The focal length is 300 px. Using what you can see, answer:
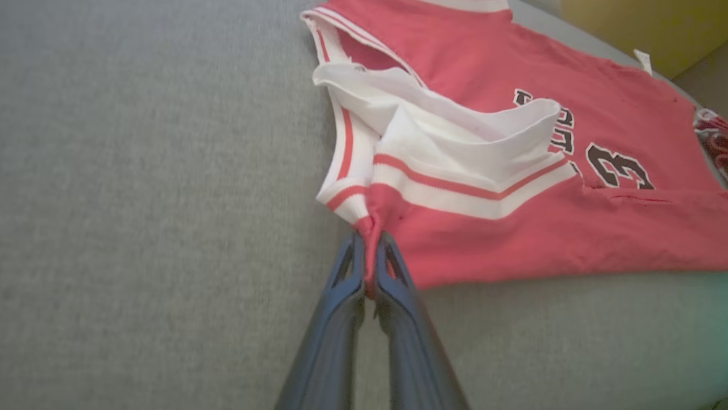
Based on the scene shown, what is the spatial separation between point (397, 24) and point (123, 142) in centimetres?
18.6

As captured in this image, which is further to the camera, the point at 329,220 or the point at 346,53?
the point at 346,53

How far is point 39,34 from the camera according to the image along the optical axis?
0.138 metres

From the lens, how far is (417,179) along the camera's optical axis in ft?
0.425

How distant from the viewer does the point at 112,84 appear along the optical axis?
0.453 ft

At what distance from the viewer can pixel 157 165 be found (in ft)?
0.427

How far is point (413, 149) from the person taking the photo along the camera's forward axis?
0.132 metres

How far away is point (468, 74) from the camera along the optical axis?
21.8cm

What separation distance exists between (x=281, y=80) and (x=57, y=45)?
105mm

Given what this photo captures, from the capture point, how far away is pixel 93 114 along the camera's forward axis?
0.130 meters

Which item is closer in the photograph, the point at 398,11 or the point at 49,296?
the point at 49,296

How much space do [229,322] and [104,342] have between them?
0.042 metres

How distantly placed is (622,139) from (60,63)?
394mm

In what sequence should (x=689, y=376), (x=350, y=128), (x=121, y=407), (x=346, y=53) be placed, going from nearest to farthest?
(x=121, y=407) → (x=350, y=128) → (x=346, y=53) → (x=689, y=376)

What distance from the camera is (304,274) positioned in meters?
0.135

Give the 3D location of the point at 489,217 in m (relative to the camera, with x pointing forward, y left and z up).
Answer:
(0.147, -0.062, -0.006)

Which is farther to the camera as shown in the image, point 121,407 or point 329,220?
point 329,220

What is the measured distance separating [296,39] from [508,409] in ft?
0.797

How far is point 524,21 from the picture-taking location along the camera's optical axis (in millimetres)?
331

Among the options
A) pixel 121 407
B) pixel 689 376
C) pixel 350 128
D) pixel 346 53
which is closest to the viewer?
pixel 121 407

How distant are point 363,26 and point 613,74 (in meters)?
0.293

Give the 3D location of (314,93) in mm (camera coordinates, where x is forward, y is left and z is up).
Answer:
(174, 28, 63)

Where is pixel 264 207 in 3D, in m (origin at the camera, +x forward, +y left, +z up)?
(0.139, 0.045, -0.001)
